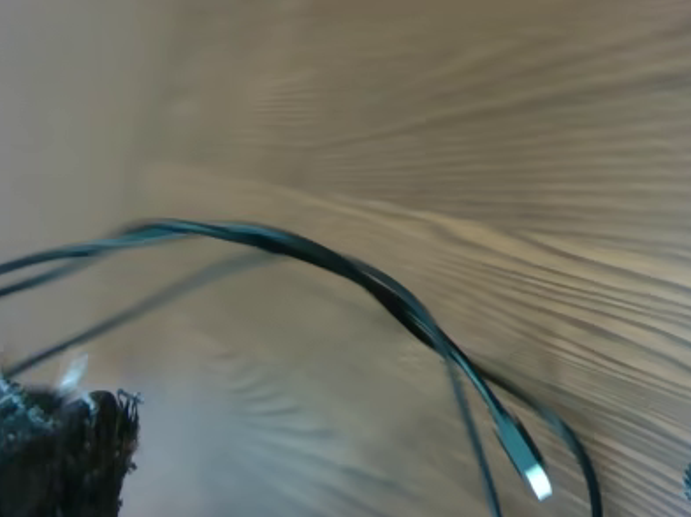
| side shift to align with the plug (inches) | 2 to the right |
